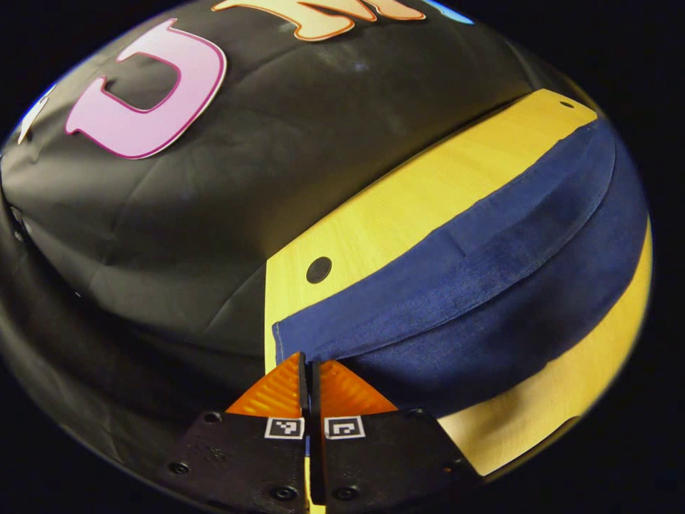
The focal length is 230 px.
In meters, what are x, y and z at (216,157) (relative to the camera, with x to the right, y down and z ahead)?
(-0.202, -0.191, 0.303)

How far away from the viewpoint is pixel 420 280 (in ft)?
0.896

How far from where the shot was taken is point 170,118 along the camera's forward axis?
212 mm

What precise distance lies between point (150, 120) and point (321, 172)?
13.16 inches

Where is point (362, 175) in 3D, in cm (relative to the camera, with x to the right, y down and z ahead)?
(4.4, -18.7, 43.6)

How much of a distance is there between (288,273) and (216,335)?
424 mm

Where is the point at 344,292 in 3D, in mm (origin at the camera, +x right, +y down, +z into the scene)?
(4, 59, 335)

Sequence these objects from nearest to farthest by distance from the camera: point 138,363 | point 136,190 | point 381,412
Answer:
point 381,412
point 136,190
point 138,363

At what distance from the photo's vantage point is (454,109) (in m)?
0.346

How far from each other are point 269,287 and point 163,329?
1.315 feet

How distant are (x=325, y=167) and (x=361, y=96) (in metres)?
0.170

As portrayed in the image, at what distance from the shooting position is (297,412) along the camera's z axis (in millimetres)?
71

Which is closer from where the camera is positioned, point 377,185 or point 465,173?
point 465,173

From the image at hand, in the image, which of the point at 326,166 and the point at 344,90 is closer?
the point at 344,90

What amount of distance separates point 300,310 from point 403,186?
12.85 inches

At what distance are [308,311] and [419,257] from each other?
0.193 m

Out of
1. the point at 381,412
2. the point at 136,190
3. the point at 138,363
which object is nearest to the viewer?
the point at 381,412

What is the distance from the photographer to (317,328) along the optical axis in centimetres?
32.2

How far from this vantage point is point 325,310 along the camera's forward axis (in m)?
0.336

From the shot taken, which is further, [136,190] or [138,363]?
[138,363]

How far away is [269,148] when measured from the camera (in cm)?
32.7

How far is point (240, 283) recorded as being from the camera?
21.99 inches

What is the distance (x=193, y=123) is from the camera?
0.779 ft
